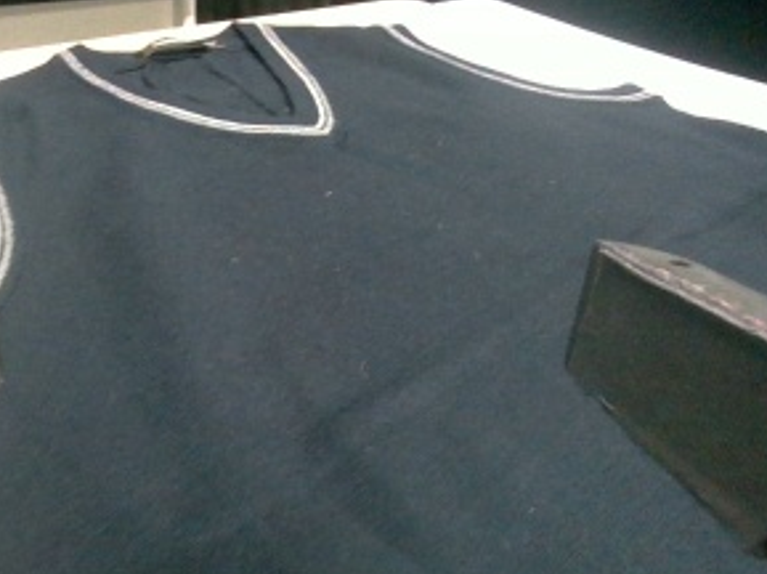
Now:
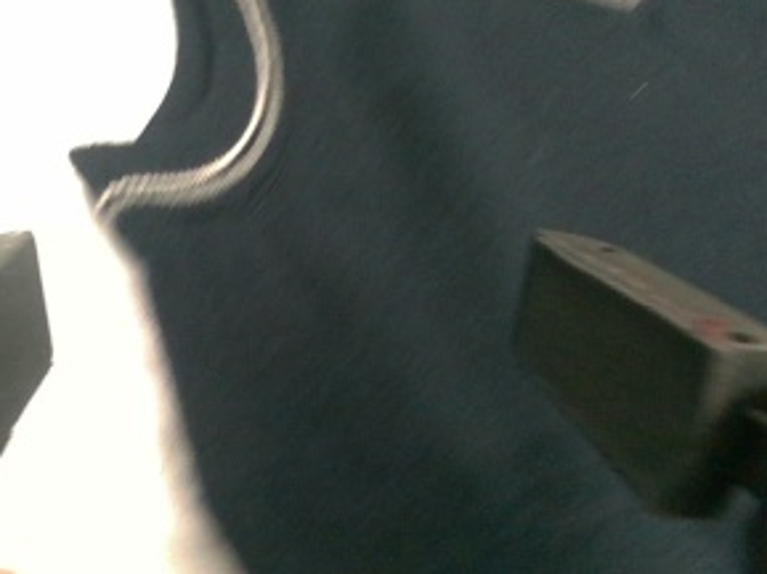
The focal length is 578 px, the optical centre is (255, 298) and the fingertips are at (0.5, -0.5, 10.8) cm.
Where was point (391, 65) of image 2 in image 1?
[113, 219]
